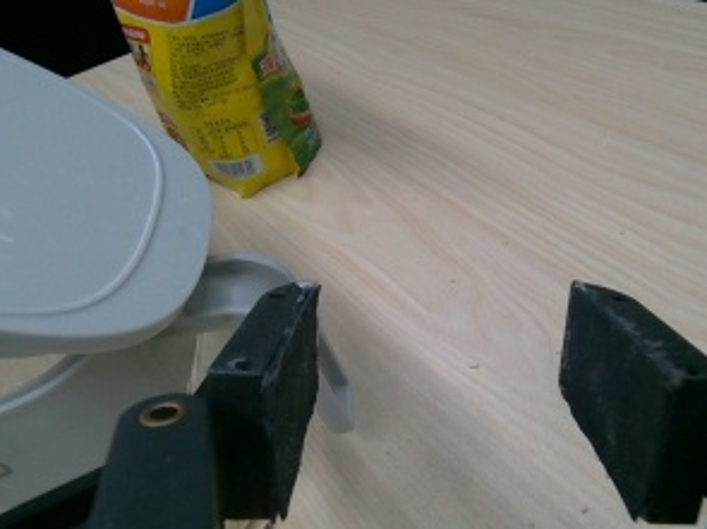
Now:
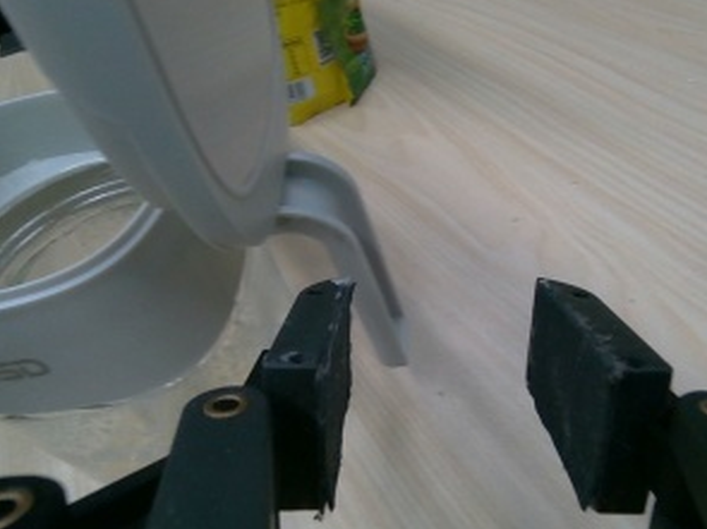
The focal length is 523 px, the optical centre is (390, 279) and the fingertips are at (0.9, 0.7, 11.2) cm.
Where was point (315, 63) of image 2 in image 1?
[262, 141]
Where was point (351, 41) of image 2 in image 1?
[295, 119]
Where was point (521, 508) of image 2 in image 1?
out of view
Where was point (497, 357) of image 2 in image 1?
[439, 415]
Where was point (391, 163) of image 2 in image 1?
[337, 232]
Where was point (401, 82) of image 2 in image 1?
[345, 152]
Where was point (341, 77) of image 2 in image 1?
[287, 152]
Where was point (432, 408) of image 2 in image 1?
[379, 467]
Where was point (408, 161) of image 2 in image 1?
[353, 228]
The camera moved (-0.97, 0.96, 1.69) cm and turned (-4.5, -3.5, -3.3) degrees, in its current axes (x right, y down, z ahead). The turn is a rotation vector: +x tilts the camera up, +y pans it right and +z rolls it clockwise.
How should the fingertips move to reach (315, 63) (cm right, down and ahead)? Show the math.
In image 1: (262, 141)
Lens distortion: small
Corrected for the turn = (262, 141) rotated by (4.5, 3.5, 3.3) degrees = (302, 92)
Shift in y = 92 - 63 = 29 px
Pixels from centre = 92 - 279 = -187 px
Depth = (focal length × move down - pixels from centre × move ahead) / shift = (523 × 0.96 - (-187) × 1.69) / 29 = (502.08 - (-316.03)) / 29 = 818.11 / 29 = 28.2 cm
Right of the camera ≈ -4.1 cm
Down from the camera ≈ -11.8 cm
From the fingertips = (right, down, depth) - fingertips = (-4.1, -11.8, 28.2) - (0.9, 0.7, 11.2) = (-5.0, -12.5, 17.0) cm
Between the fingers? no
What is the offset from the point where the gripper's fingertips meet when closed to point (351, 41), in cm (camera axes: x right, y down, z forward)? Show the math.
In image 1: (295, 119)
Lens distortion: small
Corrected for the turn = (295, 119) rotated by (4.5, 3.5, 3.3) degrees = (336, 70)
Shift in y = 70 - 41 = 29 px
Pixels from centre = 70 - 279 = -209 px
Depth = (focal length × move down - pixels from centre × move ahead) / shift = (523 × 0.96 - (-209) × 1.69) / 29 = (502.08 - (-353.21)) / 29 = 855.29 / 29 = 29.5 cm
Right of the camera = (x - centre x) × depth / focal length = (351 - 390) × 29.5 / 523 = -2.2 cm
Down from the camera = (y - centre y) × depth / focal length = (41 - 279) × 29.5 / 523 = -13.4 cm
From the fingertips = (right, down, depth) - fingertips = (-2.2, -13.4, 29.5) - (0.9, 0.7, 11.2) = (-3.1, -14.1, 18.3) cm
Between the fingers? no
